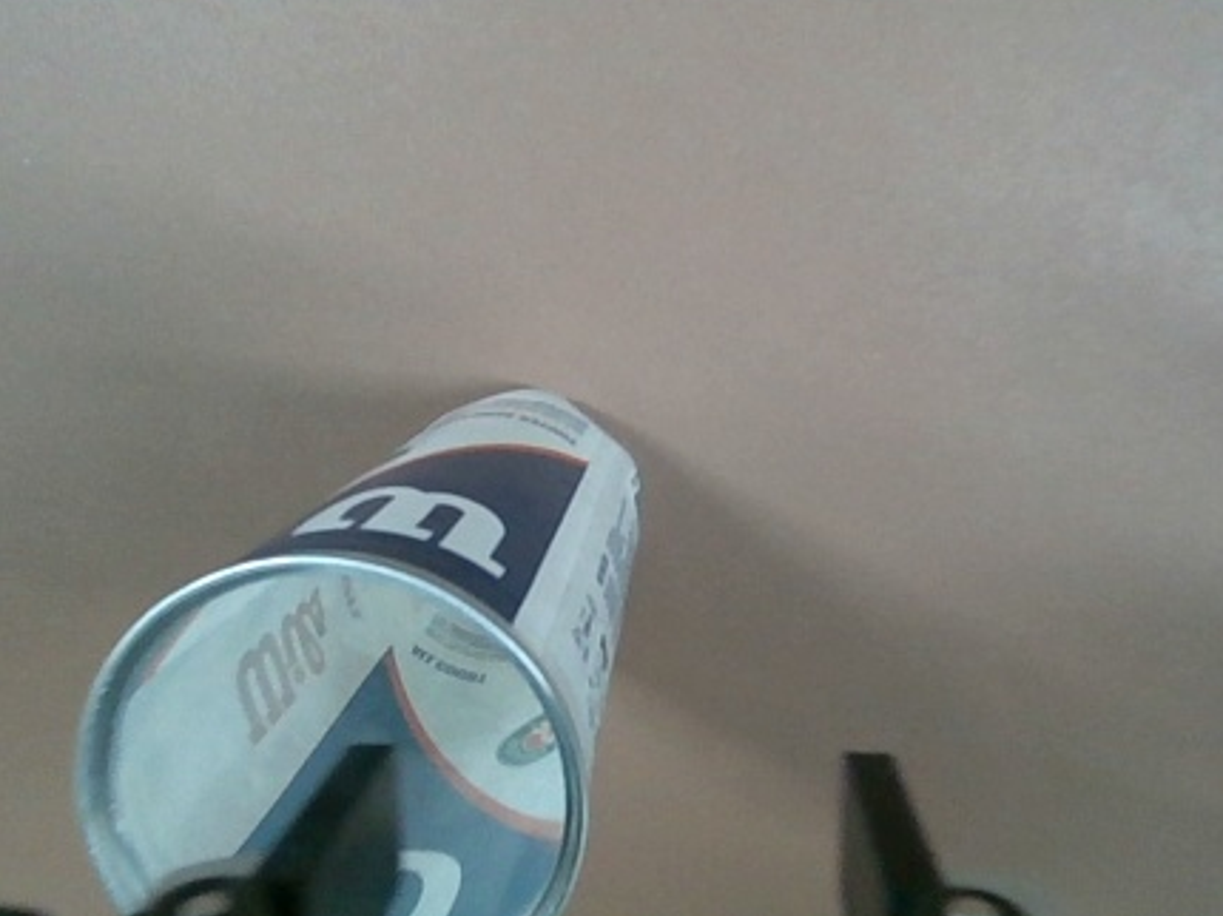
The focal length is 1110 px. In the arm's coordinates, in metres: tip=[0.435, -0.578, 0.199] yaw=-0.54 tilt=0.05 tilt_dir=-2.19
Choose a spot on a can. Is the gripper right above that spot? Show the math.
Can: pixel (271, 647)
Spot straight below the gripper: (660, 529)
Offset right in the picture ~ -0.076 m
Offset up in the picture ~ 0.009 m (measured in the arm's xy plane; from this camera angle, the point appears below the landing spot)
Picture right, in the arm's axes = (cos(yaw), sin(yaw)) = (cos(-0.54), sin(-0.54)) = (0.858, -0.514)
Picture up, in the arm's axes = (-sin(yaw), cos(yaw)) = (0.514, 0.858)
Move = offset right * picture right + offset up * picture up = -0.076 * (0.858, -0.514) + 0.009 * (0.514, 0.858) = (-0.061, 0.047) m
Target = tip + move = (0.435, -0.578) + (-0.061, 0.047) = (0.374, -0.531) m
Distance to move = sqrt((-0.061)**2 + 0.047**2) = 0.077 m
Lined up (within 0.02 m)? 0.077 >= 0.02, so no
